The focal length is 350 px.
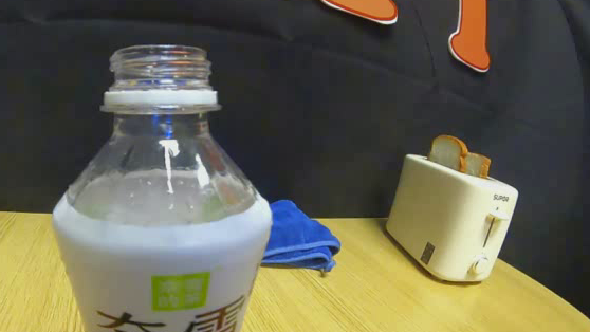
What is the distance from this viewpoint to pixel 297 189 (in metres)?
0.533

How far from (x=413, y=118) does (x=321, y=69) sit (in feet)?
0.747

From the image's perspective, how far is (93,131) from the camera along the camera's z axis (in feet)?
1.244

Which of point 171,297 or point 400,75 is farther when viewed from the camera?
point 400,75

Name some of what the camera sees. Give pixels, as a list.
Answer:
- water bottle [163,281]

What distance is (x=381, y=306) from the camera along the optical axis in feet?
1.111

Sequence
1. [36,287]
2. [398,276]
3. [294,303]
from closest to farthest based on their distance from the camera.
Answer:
1. [36,287]
2. [294,303]
3. [398,276]

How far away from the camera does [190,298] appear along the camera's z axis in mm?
69

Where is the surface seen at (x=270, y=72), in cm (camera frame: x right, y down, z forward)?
(-2.6, -14.5, 45.3)

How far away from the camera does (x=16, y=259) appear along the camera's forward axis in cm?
24.8

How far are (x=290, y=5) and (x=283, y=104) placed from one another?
0.164 meters

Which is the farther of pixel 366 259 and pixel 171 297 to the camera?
pixel 366 259

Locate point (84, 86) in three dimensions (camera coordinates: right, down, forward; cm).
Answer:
(-25.4, -12.4, 35.6)

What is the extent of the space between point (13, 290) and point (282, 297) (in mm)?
263

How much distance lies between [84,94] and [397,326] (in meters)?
0.475

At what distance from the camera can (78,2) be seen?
0.315 metres

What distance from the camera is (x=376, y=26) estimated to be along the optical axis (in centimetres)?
52.3

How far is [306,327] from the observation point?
27.6cm
